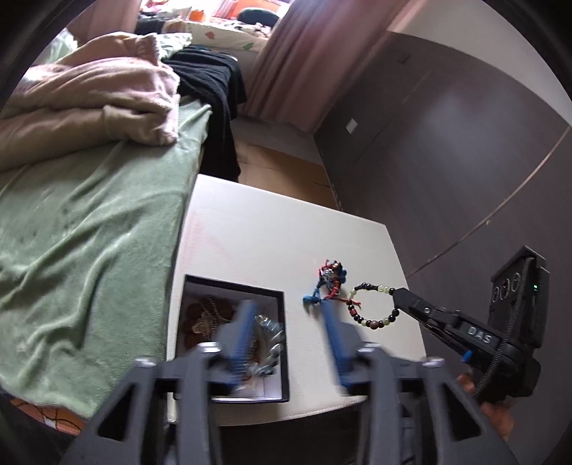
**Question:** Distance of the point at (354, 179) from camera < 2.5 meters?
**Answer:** yes

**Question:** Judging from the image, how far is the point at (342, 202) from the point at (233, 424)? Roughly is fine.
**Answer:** 1.23 meters

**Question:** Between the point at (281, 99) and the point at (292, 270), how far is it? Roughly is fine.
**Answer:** 1.49 meters

